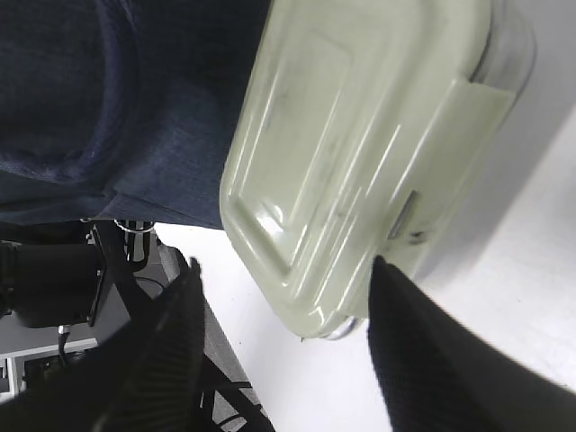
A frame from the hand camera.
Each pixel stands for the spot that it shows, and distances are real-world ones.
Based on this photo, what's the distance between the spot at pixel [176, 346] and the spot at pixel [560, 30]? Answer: 6.1 in
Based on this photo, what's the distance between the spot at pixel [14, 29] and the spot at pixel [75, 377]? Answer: 6.6 in
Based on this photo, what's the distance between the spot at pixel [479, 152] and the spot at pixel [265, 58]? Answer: 3.6 in
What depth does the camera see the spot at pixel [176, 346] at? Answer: 3.6 in
